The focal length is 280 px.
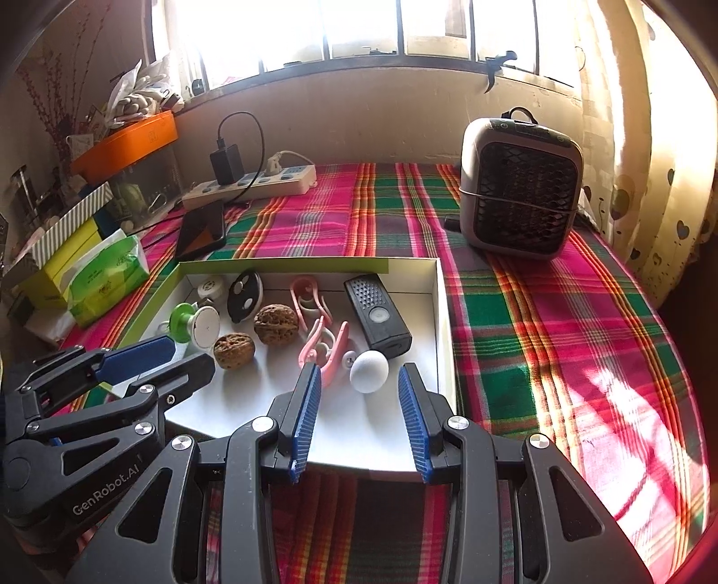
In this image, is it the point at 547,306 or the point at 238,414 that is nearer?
the point at 238,414

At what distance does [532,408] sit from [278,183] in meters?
0.421

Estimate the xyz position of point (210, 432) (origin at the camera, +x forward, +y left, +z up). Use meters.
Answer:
(0.148, 0.096, -0.086)

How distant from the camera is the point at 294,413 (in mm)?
84

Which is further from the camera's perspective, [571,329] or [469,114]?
[469,114]

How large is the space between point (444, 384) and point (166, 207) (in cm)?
62.6

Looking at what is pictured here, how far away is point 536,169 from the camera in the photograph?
178mm

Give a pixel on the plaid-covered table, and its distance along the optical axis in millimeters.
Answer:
(515, 341), 180 millimeters

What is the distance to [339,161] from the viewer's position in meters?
0.513

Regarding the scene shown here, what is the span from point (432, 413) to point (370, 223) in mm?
262

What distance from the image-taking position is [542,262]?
9.43 inches

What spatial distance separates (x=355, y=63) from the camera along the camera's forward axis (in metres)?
0.371

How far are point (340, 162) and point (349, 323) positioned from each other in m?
0.431

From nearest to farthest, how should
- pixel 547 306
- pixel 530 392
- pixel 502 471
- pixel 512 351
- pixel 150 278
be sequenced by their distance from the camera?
pixel 502 471 → pixel 530 392 → pixel 512 351 → pixel 547 306 → pixel 150 278

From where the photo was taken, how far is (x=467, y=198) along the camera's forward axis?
22.7 cm

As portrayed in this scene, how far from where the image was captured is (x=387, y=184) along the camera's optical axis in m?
0.400

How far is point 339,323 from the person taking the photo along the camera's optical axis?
206 mm

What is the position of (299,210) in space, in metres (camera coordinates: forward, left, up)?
(0.355, 0.078, 0.124)
